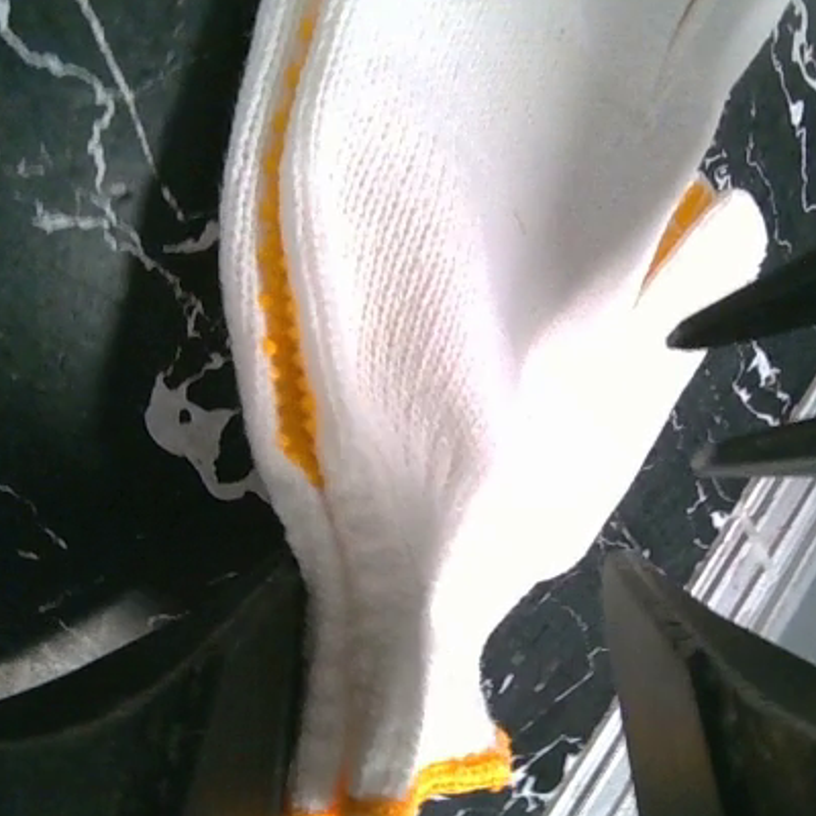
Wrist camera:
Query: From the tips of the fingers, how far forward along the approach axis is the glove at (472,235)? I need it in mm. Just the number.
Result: 40
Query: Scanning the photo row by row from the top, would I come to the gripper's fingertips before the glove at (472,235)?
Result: no
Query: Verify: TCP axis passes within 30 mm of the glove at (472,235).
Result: no
